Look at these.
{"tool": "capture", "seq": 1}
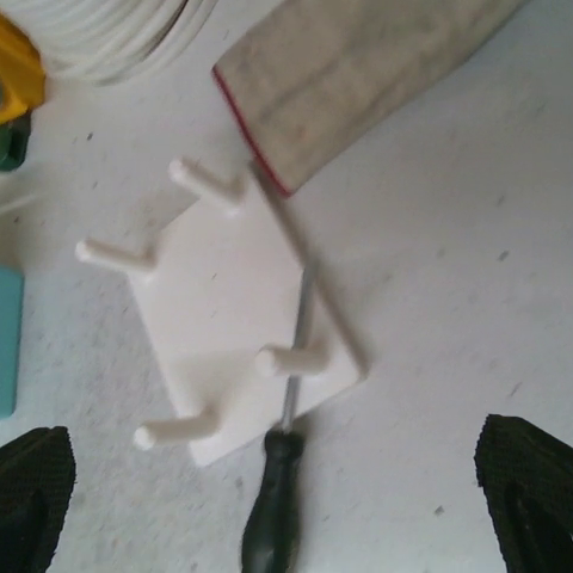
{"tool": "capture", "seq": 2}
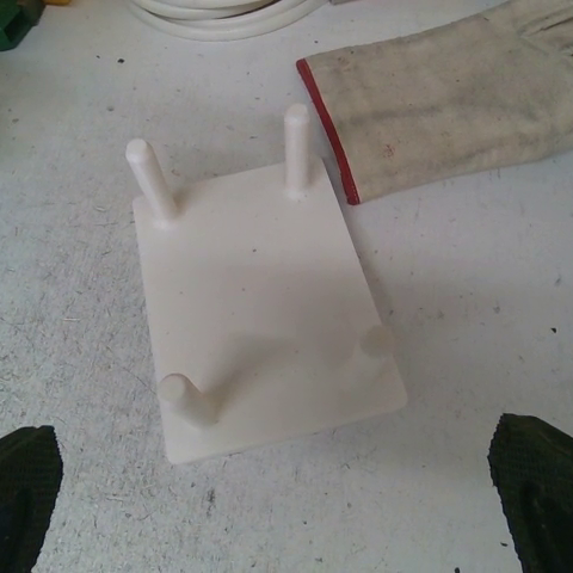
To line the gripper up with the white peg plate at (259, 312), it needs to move 0.5 centimeters left.
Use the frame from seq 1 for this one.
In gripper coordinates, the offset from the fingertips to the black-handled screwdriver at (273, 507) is 0.4 centimeters right, 14.7 centimeters down and 9.8 centimeters forward.
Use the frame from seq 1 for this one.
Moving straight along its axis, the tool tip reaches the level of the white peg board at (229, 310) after 18.3 centimeters.
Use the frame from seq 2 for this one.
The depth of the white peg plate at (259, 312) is 24.7 centimeters.
